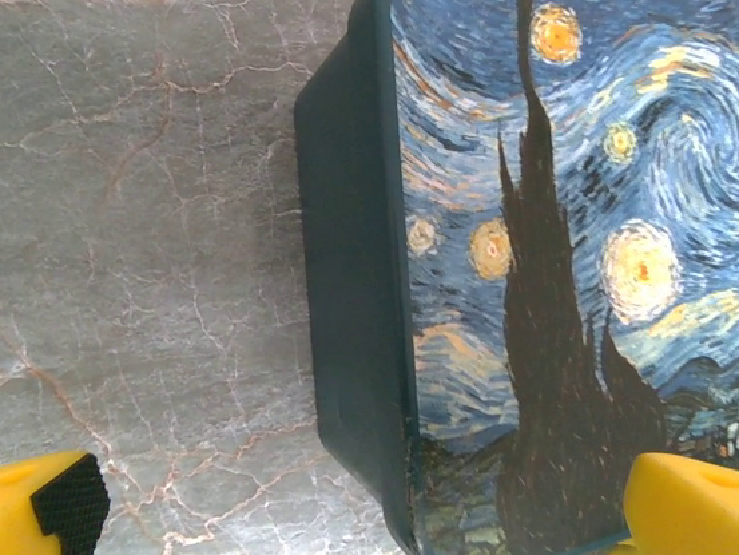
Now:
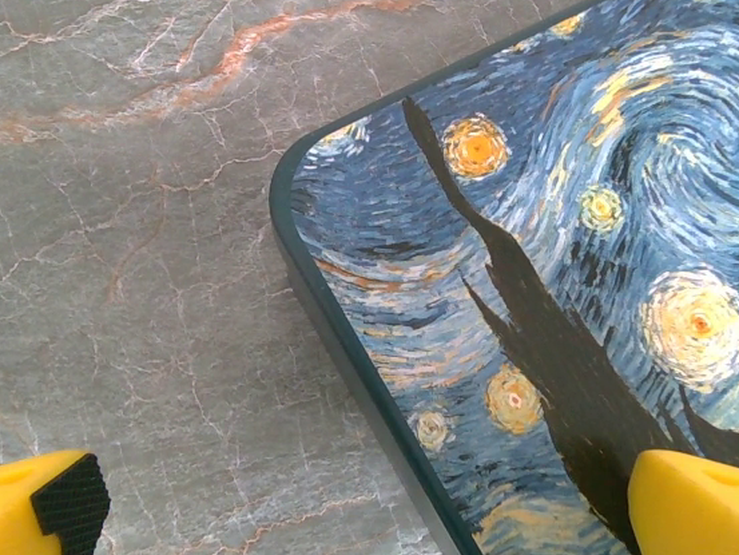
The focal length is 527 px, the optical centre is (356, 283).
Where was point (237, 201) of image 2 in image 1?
[247, 112]
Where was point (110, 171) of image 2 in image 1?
[108, 57]
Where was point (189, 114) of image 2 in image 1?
[200, 5]
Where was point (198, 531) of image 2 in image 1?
[194, 438]
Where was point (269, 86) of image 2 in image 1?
out of view
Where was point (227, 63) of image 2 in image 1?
out of view
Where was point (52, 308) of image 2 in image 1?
[41, 204]
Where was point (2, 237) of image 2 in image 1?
out of view
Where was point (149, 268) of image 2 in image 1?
[151, 172]
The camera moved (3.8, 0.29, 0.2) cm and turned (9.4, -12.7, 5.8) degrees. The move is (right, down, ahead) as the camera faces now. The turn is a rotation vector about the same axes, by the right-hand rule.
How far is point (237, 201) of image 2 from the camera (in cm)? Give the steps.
In image 1: (247, 112)
Lens distortion: small
Corrected for the turn = (247, 112) rotated by (-9.4, 12.7, -5.8) degrees = (356, 212)
Shift in x = 356 - 237 = 119 px
Pixels from centre = 356 - 356 = 0 px
Depth = (focal length * move right - pixels from centre * move ahead) / shift = (527 * 3.8 - 0 * 0.2) / 119 = (2002.6 - 0) / 119 = 2002.6 / 119 = 16.8 cm
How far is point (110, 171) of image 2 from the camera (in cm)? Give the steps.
In image 1: (108, 57)
Lens distortion: small
Corrected for the turn = (108, 57) rotated by (-9.4, 12.7, -5.8) degrees = (233, 183)
Shift in x = 233 - 110 = 123 px
Pixels from centre = 233 - 356 = -123 px
Depth = (focal length * move right - pixels from centre * move ahead) / shift = (527 * 3.8 - (-123) * 0.2) / 123 = (2002.6 - (-24.6)) / 123 = 2027.2 / 123 = 16.5 cm
